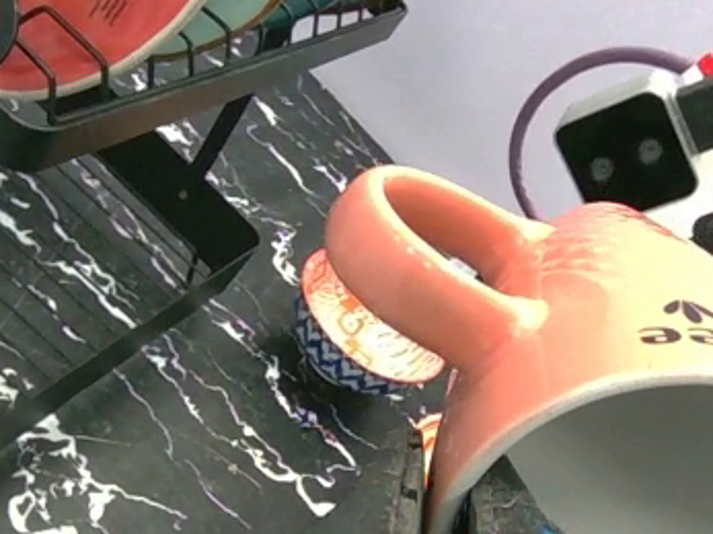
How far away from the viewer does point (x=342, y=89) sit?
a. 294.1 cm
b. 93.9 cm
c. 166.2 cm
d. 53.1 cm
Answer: b.
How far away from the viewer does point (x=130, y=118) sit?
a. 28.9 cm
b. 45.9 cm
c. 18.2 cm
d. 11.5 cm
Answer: a.
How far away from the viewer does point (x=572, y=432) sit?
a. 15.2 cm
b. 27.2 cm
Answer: a.
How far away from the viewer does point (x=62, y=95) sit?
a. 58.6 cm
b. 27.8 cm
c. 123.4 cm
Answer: b.
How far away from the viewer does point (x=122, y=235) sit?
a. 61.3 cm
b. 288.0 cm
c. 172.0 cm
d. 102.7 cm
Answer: a.
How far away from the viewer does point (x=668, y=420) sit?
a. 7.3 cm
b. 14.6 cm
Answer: b.
